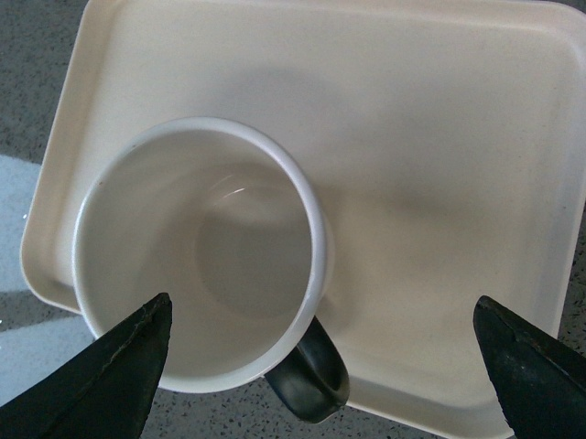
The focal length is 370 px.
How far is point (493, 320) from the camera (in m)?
0.091
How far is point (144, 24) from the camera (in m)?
0.248
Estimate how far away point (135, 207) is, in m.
0.152
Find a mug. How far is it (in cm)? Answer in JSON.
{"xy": [202, 214], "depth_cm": 21.6}
